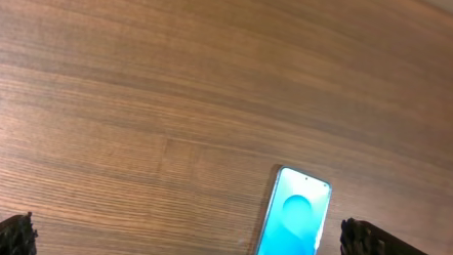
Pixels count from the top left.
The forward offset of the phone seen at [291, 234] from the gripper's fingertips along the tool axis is 20.5cm.
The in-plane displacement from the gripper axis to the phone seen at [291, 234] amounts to 10.8cm to the right and 20.7cm down.
